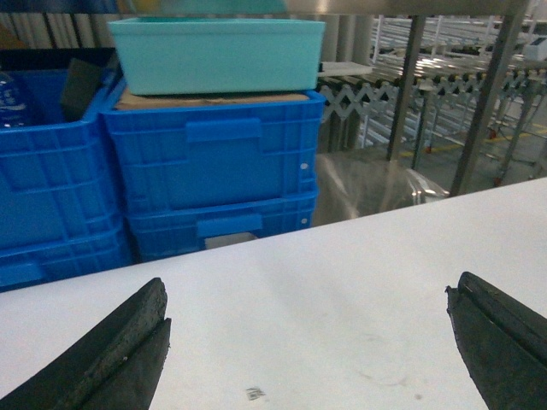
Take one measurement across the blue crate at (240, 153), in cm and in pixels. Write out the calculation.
Physical span ≈ 29.5 cm
Opposite edges: (115, 147), (313, 157)
Apparent span = √((313 − 115)² + (157 − 147)²) = 198 px
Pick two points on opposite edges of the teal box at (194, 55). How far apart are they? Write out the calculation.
Physical span ≈ 30.1 cm
Opposite edges: (119, 55), (320, 55)
Apparent span = 320 − 119 = 201 px
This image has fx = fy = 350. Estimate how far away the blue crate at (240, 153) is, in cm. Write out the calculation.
Depth = focal length × physical span / apparent span = 350 × 29.5 / 198 = 52.1 cm
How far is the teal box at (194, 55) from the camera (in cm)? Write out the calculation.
Depth = focal length × physical span / apparent span = 350 × 30.1 / 201 = 52.4 cm
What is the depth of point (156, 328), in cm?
9.3
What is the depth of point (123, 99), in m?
0.509
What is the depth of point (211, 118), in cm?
48.2
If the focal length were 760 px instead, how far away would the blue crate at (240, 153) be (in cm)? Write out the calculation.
Depth = focal length × physical span / apparent span = 760 × 29.5 / 198 = 113.2 cm
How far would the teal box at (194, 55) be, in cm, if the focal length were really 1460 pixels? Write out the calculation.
Depth = focal length × physical span / apparent span = 1460 × 30.1 / 201 = 218.6 cm
